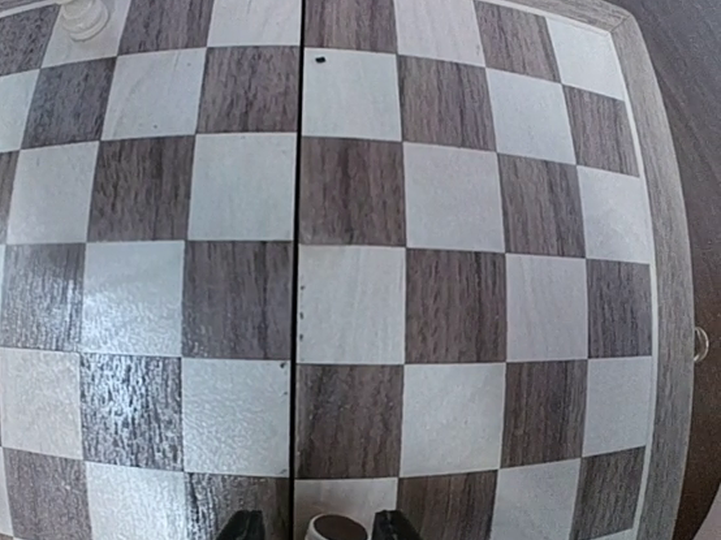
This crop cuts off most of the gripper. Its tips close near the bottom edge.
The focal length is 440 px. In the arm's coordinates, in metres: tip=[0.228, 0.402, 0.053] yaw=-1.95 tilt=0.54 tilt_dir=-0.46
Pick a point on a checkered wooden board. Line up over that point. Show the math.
Checkered wooden board: pixel (155, 284)
Going straight down, the gripper lands at: (315, 515)
Error right in the image ≈ -0.042 m
Error up in the image ≈ 0.061 m
Image right, in the arm's axes = (cos(yaw), sin(yaw)) = (cos(-1.95), sin(-1.95)) = (-0.370, -0.929)
Image up, in the arm's axes = (-sin(yaw), cos(yaw)) = (0.929, -0.370)
Move = error right × image right + error up × image up = -0.042 × (-0.370, -0.929) + 0.061 × (0.929, -0.370) = (0.072, 0.016) m
New position = tip + move = (0.228, 0.402) + (0.072, 0.016) = (0.300, 0.418) m
Distance to move = √(0.072² + 0.016²) = 0.074 m
Already lined up (within 0.02 m)? 0.074 ≥ 0.02, so no
